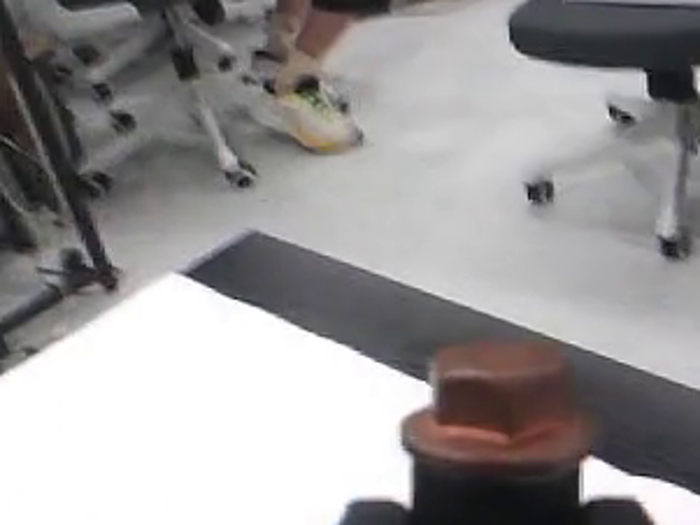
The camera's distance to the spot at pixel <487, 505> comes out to 0.10 meters.
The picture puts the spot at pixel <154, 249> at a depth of 2.47 meters.
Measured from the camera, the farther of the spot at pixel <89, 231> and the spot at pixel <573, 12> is the spot at pixel <89, 231>.
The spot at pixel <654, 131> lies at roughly 2.19 meters from the camera.
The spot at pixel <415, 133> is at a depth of 2.66 meters.
